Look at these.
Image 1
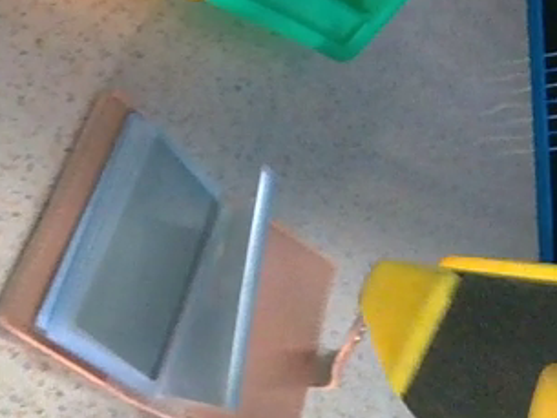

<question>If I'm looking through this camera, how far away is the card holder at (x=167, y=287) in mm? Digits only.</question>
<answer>295</answer>
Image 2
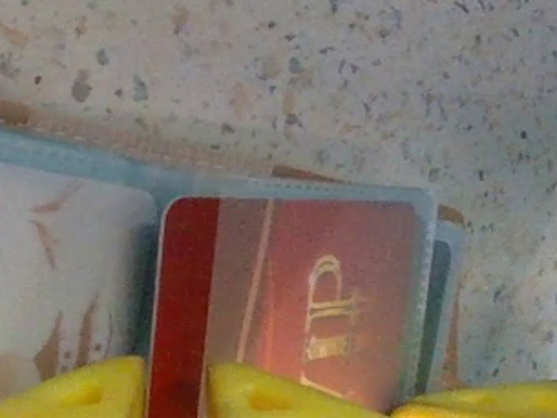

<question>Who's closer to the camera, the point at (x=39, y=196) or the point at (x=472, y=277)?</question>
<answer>point at (x=39, y=196)</answer>
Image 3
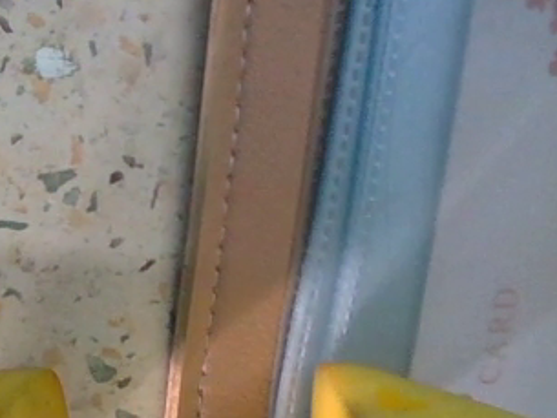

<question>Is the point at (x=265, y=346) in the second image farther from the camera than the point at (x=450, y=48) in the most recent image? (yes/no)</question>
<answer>yes</answer>
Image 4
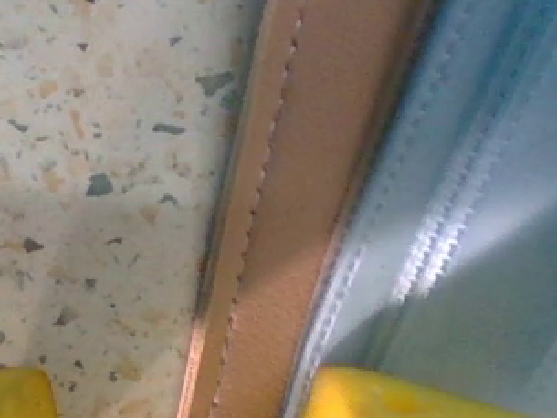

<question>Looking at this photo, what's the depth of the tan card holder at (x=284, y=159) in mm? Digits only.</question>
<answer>78</answer>
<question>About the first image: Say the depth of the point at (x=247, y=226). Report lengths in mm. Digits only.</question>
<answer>306</answer>
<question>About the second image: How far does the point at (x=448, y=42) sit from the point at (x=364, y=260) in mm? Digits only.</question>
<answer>64</answer>
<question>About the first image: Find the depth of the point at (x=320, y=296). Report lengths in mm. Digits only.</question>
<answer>366</answer>
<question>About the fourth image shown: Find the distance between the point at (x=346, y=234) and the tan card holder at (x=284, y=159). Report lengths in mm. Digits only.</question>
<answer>11</answer>
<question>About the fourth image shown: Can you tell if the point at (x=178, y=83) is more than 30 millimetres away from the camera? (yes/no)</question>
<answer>yes</answer>
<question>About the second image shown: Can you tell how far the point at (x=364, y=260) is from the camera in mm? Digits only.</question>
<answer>118</answer>
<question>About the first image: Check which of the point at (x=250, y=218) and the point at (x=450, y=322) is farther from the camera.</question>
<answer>point at (x=250, y=218)</answer>
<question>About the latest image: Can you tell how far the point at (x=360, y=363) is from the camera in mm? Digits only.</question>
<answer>92</answer>
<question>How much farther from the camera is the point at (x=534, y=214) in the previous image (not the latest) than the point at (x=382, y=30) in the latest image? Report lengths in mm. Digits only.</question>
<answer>22</answer>
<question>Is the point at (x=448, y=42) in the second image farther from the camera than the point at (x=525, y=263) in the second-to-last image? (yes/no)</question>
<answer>yes</answer>
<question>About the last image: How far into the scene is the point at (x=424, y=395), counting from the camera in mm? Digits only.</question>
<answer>84</answer>
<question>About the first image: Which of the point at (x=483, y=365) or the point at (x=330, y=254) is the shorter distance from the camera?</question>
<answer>point at (x=483, y=365)</answer>
